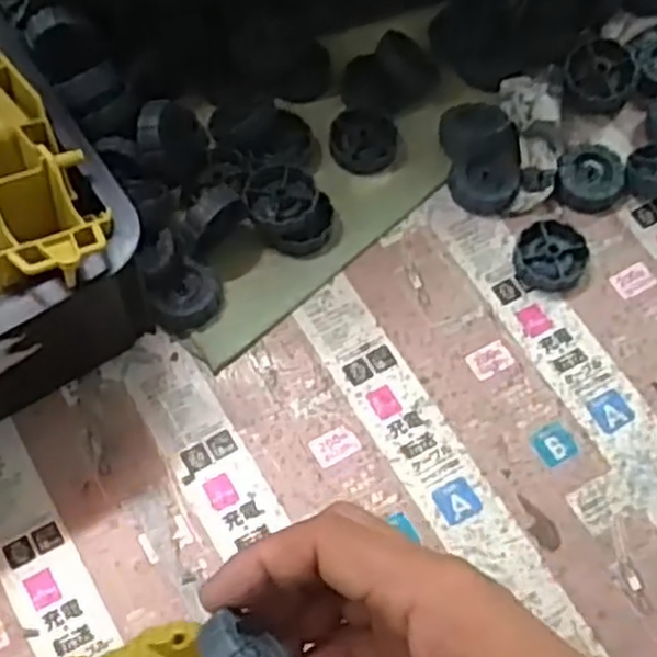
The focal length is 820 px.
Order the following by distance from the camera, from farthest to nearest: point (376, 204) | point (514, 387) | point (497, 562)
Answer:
point (376, 204) > point (514, 387) > point (497, 562)

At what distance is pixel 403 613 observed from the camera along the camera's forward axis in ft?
0.809

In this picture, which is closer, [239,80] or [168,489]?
[168,489]

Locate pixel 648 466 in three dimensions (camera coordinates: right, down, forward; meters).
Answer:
(0.161, 0.070, 0.414)

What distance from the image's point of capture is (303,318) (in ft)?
1.468

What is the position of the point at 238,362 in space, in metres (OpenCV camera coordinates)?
(-0.047, 0.019, 0.433)

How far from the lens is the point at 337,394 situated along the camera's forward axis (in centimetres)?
42.7

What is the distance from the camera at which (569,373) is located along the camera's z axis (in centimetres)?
43.8

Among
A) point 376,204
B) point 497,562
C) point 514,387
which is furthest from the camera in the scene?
point 376,204

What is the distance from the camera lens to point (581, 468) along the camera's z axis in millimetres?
413

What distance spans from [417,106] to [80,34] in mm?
192

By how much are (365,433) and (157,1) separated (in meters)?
0.257

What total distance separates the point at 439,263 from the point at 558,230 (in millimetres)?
68

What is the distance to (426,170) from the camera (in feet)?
1.608

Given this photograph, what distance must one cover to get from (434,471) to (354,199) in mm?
164

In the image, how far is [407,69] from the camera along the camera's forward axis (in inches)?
19.57

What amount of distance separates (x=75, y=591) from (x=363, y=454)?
15.5 cm

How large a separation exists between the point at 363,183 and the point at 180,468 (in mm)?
194

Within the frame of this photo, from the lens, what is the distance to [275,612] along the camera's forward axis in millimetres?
293

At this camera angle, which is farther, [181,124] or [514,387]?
[181,124]

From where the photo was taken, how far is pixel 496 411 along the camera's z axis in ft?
1.397

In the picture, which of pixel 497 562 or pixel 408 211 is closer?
pixel 497 562

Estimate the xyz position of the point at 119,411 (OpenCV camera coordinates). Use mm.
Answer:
(-108, 43, 418)
